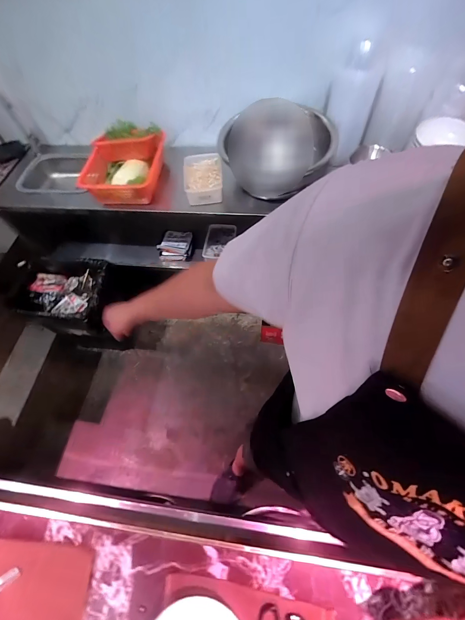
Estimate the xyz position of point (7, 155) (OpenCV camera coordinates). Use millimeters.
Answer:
(-1046, -718, 1273)

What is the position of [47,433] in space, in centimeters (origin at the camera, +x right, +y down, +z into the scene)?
(-99.3, 66.0, 147.1)

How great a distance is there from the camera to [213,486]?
1.19 meters

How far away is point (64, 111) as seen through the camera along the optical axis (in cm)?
109.6

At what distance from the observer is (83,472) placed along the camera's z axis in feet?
4.32

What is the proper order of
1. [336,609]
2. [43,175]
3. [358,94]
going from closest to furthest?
[336,609] < [358,94] < [43,175]

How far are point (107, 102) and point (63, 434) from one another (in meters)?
1.59

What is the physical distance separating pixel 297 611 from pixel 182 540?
0.751 ft

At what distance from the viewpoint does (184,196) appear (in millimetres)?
969

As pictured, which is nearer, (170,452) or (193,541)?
(193,541)

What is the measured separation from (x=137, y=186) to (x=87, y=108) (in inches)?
18.16

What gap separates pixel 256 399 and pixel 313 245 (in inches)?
51.79

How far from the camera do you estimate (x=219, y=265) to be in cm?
34.9

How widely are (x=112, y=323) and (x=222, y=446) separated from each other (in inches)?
38.42

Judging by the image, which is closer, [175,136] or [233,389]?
[175,136]

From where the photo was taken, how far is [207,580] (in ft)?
1.64

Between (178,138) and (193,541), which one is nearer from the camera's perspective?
(193,541)

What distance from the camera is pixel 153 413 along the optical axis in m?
1.42

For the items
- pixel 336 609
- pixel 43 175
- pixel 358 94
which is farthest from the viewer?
pixel 43 175

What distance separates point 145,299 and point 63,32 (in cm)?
86.2

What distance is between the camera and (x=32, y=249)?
127.7 centimetres

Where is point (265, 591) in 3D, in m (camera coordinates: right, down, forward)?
(0.059, 0.501, 0.488)

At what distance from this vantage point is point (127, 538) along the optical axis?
54.3 cm
